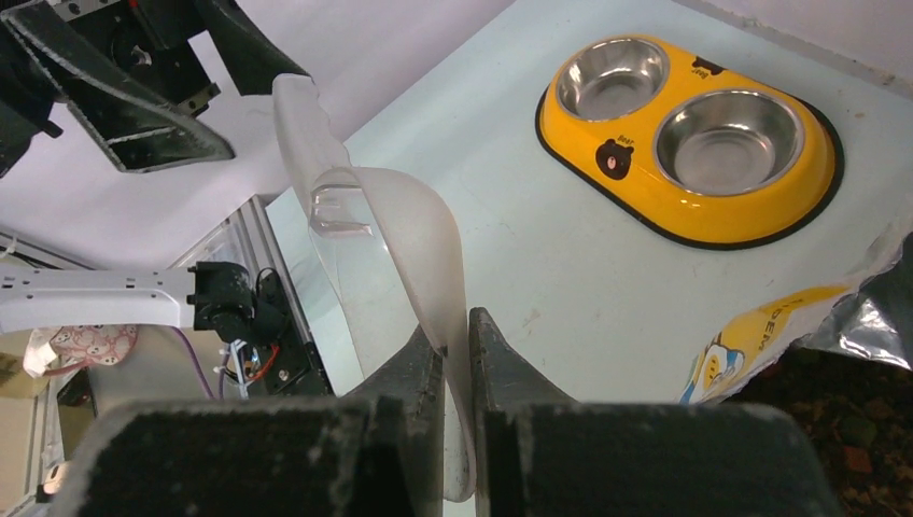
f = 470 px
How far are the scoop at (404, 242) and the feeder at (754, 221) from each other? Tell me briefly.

~44.9 centimeters

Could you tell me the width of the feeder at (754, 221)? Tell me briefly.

Around 20.2 centimeters, I'd say.

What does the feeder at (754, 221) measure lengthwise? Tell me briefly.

Somewhere around 34.2 centimeters.

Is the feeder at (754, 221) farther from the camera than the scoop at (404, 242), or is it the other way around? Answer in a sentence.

The feeder is deeper.

